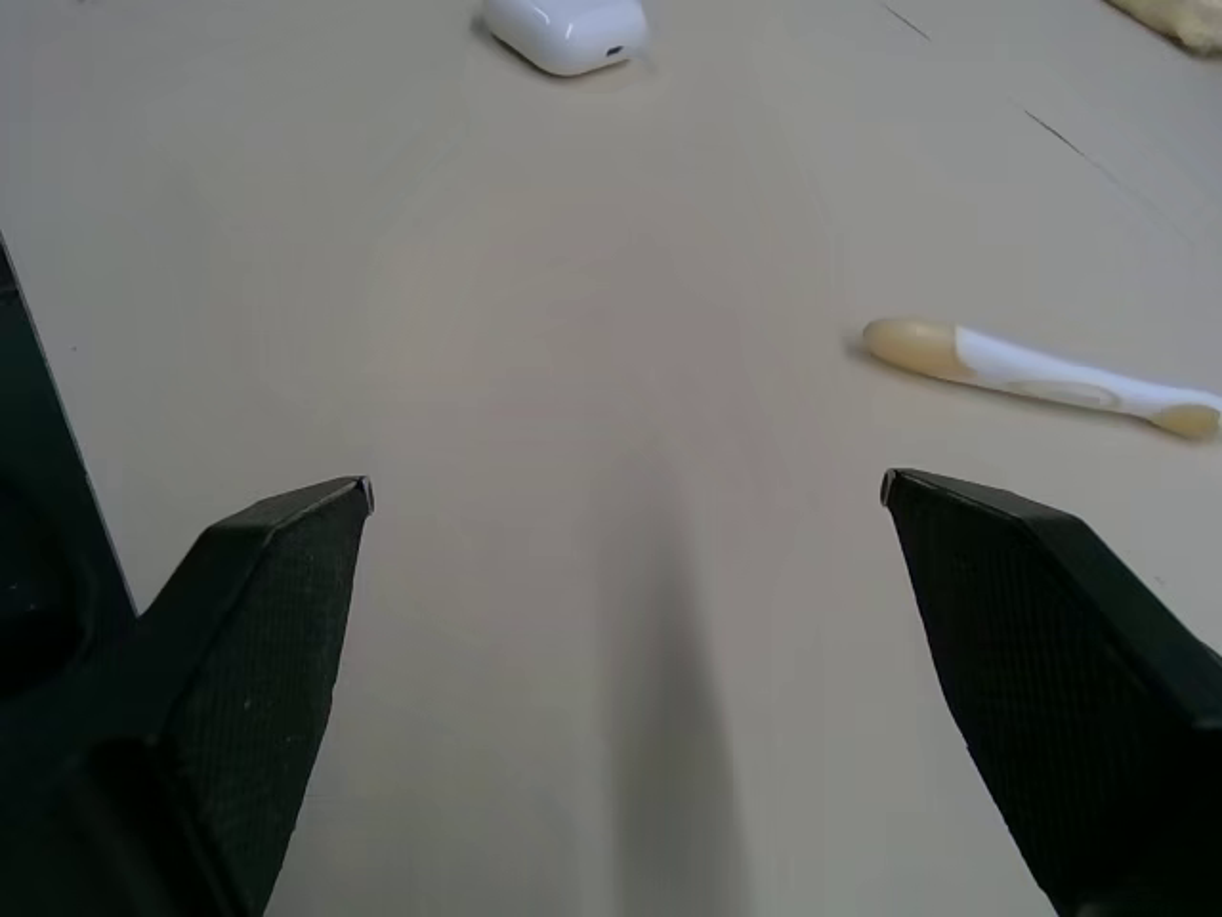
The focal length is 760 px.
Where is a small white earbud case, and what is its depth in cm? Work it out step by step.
Location: (566, 37)
Opposite edges: (501, 38), (646, 38)
Apparent span = 646 - 501 = 145 px
Real span ≈ 5.2 cm
Distance = focal length × real span / apparent span = 760 × 5.2 / 145 = 27.3 cm
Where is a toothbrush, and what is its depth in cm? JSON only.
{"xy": [930, 348], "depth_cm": 20.1}
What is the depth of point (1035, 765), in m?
0.069
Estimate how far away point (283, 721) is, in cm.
7.1
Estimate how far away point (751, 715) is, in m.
0.142
